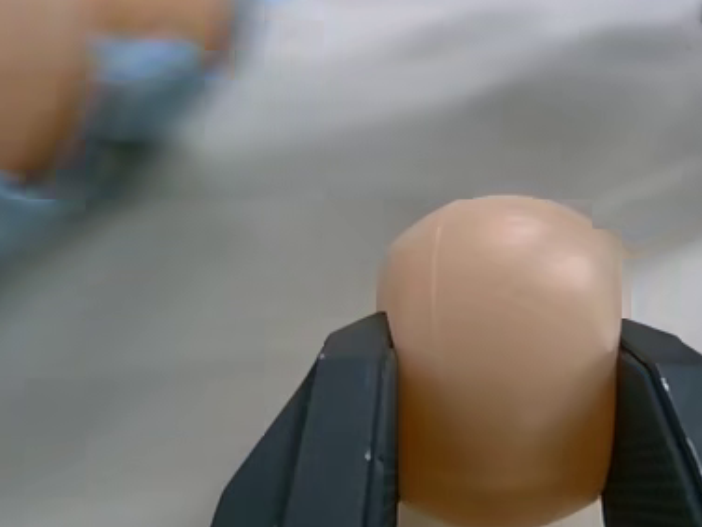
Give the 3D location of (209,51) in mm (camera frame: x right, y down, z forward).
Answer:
(-27, -41, 149)

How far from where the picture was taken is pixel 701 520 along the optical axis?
57mm

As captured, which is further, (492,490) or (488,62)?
(488,62)

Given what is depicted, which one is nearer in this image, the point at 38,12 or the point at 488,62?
the point at 38,12

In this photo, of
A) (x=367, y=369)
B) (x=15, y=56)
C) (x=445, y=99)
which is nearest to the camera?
(x=367, y=369)

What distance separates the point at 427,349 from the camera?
0.082 metres

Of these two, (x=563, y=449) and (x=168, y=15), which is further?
(x=168, y=15)

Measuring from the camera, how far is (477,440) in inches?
3.06

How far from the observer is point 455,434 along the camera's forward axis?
79mm

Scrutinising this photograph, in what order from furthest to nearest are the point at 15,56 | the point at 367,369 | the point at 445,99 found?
the point at 445,99 > the point at 15,56 > the point at 367,369

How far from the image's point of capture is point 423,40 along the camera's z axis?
21.3 centimetres

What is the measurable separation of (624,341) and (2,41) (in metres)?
0.097

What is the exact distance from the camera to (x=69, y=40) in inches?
4.77

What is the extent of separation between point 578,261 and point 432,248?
0.017 m

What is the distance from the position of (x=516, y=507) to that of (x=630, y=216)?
0.346 ft

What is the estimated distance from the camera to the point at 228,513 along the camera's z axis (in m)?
0.064

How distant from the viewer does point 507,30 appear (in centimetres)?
22.4

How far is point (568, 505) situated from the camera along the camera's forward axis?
80 mm

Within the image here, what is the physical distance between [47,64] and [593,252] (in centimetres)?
8.6

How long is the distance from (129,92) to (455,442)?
0.095m

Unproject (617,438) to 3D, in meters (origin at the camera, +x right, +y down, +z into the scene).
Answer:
(0.029, 0.020, 0.078)

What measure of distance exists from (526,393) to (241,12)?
11.1 centimetres

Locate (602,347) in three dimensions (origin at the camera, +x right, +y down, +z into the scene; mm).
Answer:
(28, 9, 80)
